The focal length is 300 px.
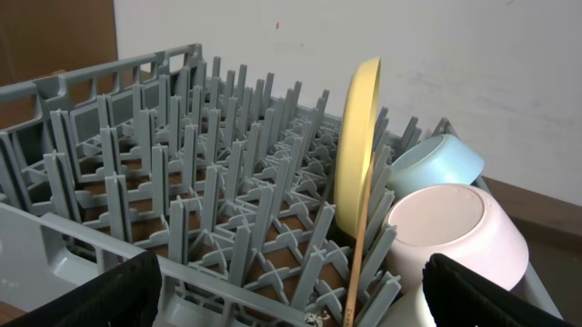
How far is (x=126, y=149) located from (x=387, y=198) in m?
0.331

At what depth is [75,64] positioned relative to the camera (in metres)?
0.561

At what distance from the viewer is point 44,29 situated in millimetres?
485

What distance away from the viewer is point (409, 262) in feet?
0.778

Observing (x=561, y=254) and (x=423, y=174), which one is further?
(x=561, y=254)

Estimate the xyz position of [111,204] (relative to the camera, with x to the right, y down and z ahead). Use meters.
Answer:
(-0.141, 0.031, 0.228)

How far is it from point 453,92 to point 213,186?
1.597 ft

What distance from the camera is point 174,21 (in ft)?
1.931

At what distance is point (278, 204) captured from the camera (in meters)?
0.347

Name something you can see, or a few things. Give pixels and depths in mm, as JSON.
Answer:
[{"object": "chopstick", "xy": [357, 272], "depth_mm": 261}]

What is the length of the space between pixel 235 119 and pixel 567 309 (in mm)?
490

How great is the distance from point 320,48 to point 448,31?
223mm

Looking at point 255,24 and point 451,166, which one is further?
point 255,24

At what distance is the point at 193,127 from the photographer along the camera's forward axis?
31.6 cm

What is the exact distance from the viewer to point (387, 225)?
0.881 feet

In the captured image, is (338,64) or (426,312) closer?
(426,312)

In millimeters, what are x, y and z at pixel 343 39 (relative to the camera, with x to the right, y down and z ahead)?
(92, -230, 543)

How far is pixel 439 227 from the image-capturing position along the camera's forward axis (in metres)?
0.242
